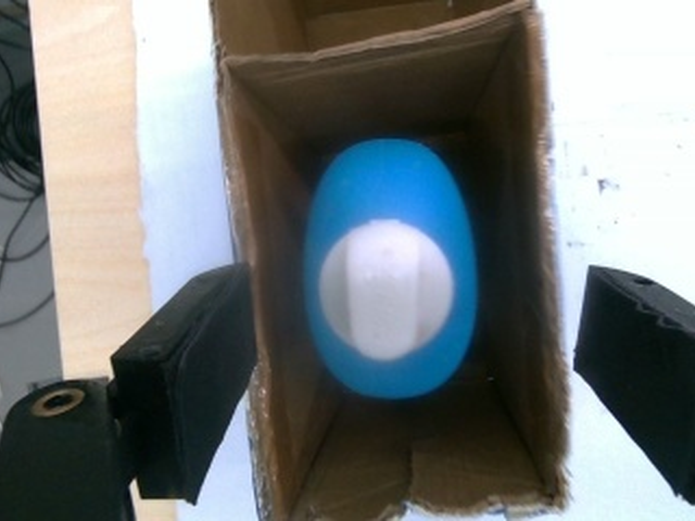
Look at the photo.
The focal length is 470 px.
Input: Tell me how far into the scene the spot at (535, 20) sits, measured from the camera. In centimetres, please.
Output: roughly 13.7 cm
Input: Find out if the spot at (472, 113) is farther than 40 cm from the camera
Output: nope
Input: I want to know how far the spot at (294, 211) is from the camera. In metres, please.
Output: roughly 0.206 m
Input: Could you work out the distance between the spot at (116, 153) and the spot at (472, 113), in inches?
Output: roughly 10.2 in
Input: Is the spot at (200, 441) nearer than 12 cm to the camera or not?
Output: yep
